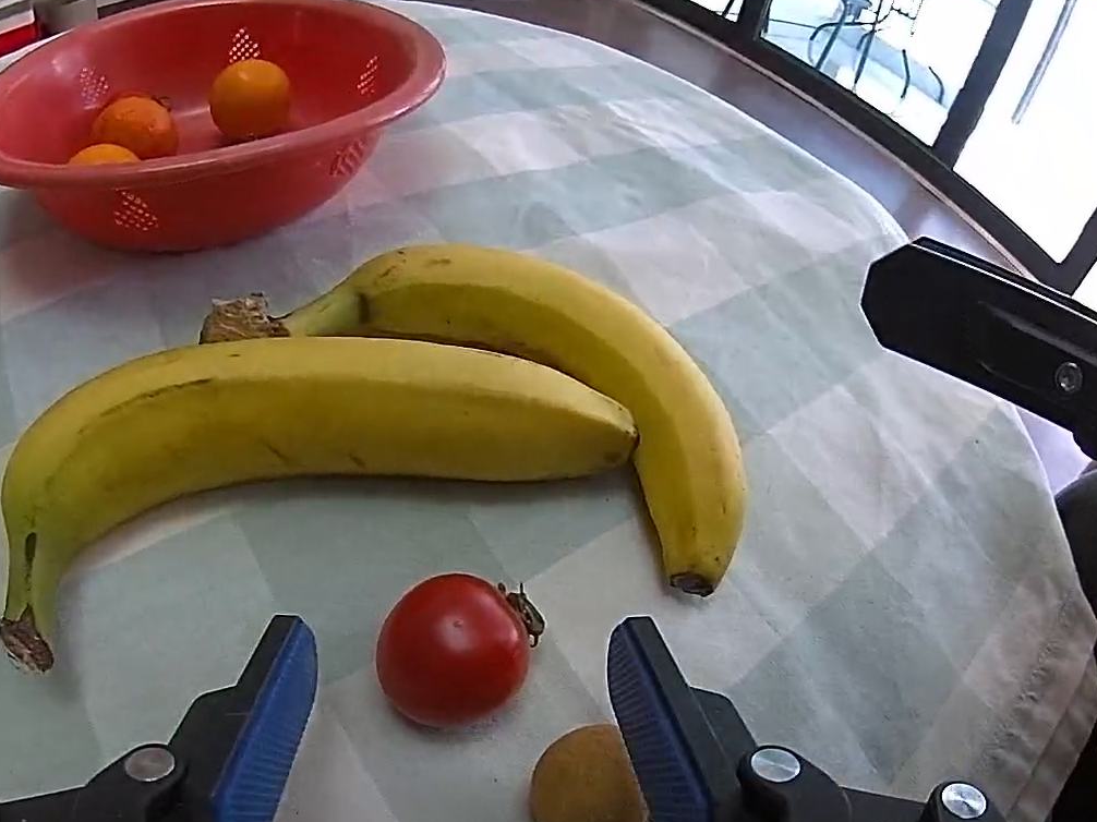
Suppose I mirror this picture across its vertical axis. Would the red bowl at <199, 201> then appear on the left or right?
Right.
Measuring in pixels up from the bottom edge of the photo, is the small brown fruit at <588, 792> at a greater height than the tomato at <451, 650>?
No.
